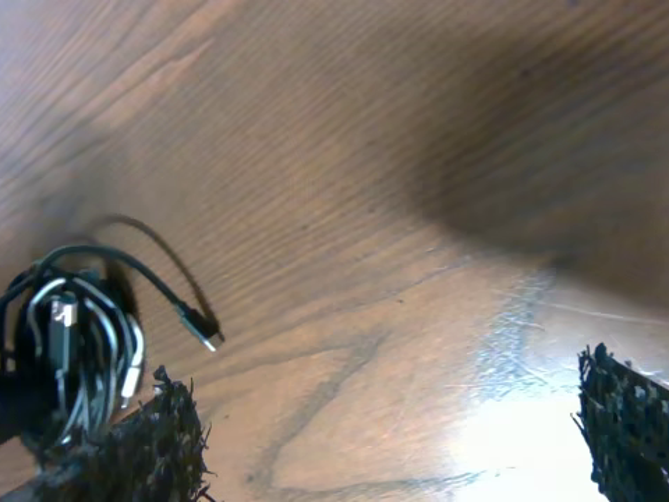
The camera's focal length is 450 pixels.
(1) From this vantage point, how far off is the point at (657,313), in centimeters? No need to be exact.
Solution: approximately 14 centimeters
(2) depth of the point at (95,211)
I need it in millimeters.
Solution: approximately 313 millimeters
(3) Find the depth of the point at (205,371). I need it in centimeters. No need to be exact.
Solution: approximately 26 centimeters
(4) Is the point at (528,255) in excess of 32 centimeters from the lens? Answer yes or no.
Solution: no
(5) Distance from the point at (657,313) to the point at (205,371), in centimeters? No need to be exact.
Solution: approximately 22 centimeters
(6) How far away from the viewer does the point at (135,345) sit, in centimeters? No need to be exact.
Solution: approximately 29 centimeters
